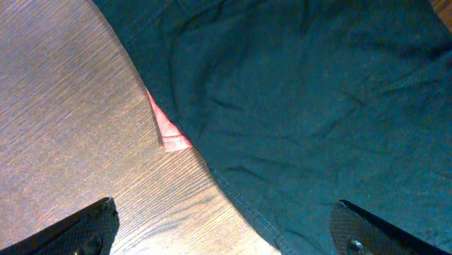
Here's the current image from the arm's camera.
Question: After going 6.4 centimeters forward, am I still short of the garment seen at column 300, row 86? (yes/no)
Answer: Yes

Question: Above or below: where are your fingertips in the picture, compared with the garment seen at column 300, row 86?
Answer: Below

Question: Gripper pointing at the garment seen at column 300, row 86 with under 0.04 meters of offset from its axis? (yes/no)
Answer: No

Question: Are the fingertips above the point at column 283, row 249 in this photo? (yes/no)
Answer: Yes

